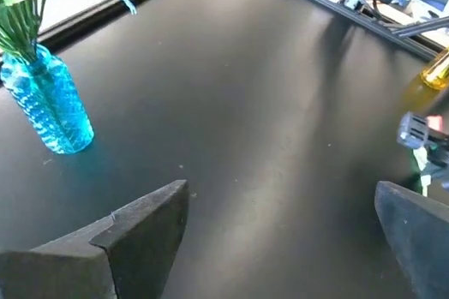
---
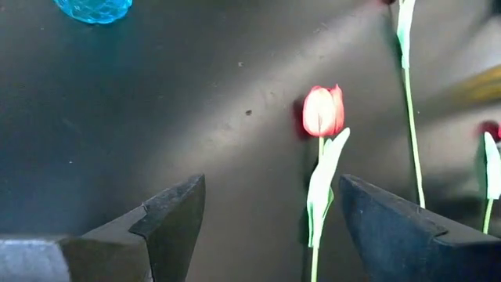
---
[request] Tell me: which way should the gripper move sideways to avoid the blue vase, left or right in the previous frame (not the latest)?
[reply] Right.
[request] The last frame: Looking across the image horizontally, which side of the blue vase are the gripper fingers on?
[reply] Right.
